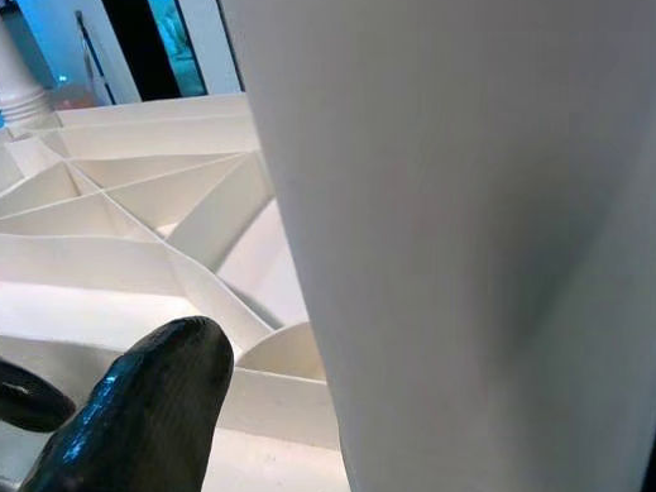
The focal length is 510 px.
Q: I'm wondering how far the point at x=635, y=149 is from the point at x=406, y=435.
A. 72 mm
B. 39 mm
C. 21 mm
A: B.
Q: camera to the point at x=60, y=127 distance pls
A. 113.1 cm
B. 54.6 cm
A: B.
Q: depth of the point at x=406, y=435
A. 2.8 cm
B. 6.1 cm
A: B.
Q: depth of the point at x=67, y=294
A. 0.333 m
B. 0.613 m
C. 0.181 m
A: A.
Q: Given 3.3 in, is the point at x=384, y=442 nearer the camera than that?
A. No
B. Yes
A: B.
